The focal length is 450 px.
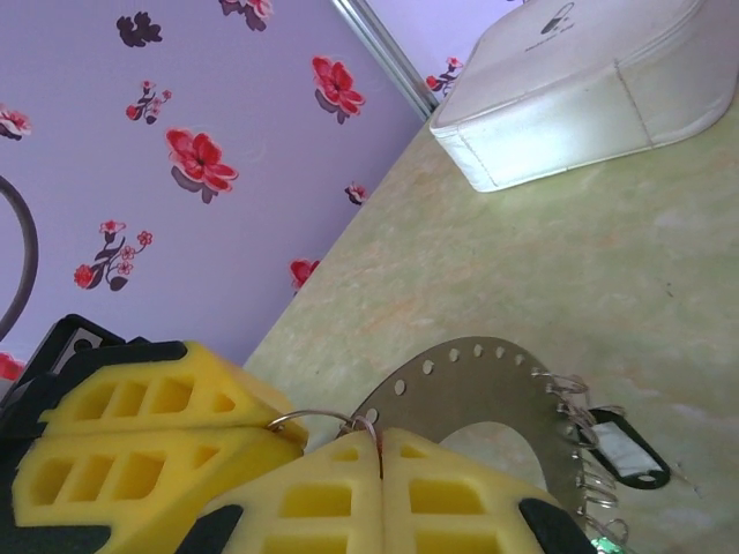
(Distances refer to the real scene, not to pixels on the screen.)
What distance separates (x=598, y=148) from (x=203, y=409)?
405 millimetres

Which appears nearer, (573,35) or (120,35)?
(573,35)

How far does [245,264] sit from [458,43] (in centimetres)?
50.3

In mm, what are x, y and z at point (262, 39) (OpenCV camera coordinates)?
(-178, -384, 720)

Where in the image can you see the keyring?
[463, 375]

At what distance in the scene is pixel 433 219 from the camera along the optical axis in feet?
1.800

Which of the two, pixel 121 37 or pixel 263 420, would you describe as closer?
pixel 263 420

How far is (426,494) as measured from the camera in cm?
7.2

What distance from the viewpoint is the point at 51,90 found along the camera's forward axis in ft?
1.913

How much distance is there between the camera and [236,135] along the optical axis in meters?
0.711

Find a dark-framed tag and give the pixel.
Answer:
(625, 453)

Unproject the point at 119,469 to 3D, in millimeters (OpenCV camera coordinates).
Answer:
(-55, 42, 97)

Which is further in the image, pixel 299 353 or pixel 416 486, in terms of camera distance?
pixel 299 353

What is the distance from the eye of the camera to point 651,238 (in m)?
0.321

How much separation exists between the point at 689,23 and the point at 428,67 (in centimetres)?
55.2

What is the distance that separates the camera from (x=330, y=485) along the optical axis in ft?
0.234

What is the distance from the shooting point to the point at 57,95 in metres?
0.586

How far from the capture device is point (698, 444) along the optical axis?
0.224 meters

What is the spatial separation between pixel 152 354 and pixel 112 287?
0.606 m
